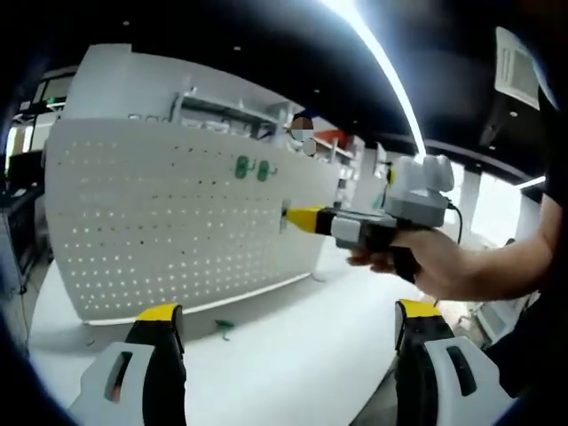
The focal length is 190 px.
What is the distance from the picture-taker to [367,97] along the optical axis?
289.1 cm

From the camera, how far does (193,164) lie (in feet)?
0.893

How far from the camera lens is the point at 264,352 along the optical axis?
0.289 meters

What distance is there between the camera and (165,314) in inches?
3.04

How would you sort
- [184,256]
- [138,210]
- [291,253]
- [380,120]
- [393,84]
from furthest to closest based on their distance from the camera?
[380,120] > [393,84] > [291,253] > [184,256] > [138,210]

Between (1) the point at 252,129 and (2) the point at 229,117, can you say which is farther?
(1) the point at 252,129

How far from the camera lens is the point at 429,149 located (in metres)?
3.902

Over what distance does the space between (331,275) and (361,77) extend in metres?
3.245

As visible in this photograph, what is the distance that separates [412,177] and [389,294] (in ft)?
1.852

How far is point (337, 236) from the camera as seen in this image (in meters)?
0.185

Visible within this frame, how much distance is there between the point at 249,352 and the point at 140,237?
281 millimetres

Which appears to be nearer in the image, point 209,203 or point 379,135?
point 209,203

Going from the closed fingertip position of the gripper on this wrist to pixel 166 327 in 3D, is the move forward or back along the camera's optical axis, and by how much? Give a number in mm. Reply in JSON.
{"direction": "back", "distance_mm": 58}

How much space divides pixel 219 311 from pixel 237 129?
2966 mm

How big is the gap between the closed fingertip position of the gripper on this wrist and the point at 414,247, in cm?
13.1

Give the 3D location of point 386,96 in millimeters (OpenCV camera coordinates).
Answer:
(1875, -2272, 2653)

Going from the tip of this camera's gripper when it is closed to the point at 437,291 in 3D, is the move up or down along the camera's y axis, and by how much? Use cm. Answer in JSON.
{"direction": "down", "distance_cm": 3.2}

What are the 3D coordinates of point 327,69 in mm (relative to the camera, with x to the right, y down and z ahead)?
(662, -2379, 2314)

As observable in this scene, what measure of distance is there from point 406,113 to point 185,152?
3506 millimetres

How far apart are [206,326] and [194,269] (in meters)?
0.125

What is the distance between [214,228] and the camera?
0.335m

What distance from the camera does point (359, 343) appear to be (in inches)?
13.14

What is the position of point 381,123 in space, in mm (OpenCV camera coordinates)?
(2332, -2305, 3843)

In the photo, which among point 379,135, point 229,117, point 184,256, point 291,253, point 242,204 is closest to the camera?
point 184,256

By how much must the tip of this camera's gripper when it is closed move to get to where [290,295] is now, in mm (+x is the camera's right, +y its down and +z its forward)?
(13, 167, 371)

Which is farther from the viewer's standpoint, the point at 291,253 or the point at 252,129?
the point at 252,129

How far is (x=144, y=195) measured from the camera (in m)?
0.228
